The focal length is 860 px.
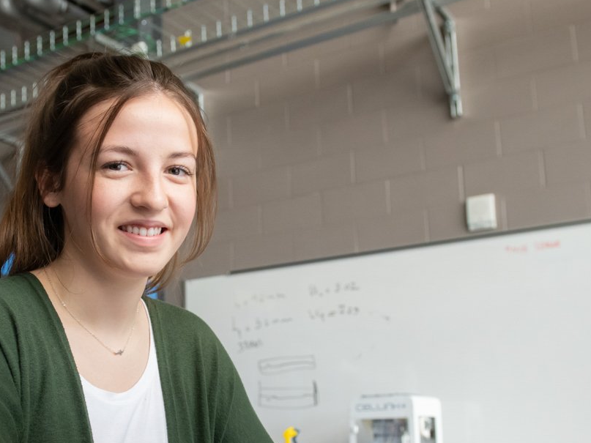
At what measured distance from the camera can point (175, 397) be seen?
3.30ft

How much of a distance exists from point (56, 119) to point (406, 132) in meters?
2.13

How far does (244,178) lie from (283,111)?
295mm

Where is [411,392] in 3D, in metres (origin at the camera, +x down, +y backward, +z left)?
(0.58, -2.92, -0.39)

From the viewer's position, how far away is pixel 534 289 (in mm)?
2777

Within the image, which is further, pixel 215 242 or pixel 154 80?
pixel 215 242

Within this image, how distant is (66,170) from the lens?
1043 millimetres

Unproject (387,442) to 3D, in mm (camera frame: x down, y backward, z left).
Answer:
(682, -2645, -282)

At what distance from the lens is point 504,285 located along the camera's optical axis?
9.25 feet

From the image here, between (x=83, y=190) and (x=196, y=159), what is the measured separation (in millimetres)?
183

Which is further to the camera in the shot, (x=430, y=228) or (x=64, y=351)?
(x=430, y=228)

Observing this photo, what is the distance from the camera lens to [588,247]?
8.89ft

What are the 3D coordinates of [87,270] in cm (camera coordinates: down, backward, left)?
(6, -103, 25)

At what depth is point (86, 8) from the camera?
385cm

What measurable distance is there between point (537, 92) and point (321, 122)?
2.50 feet

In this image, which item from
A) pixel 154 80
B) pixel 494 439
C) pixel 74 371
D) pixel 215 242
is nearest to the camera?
pixel 74 371

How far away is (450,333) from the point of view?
9.43 feet

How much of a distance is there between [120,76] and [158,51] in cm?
232

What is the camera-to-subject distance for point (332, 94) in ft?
10.7

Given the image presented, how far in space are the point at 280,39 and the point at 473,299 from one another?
1.25 metres

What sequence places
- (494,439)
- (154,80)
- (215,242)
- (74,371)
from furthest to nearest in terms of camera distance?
(215,242) > (494,439) > (154,80) > (74,371)

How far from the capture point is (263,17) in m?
3.22

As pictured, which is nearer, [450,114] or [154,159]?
[154,159]
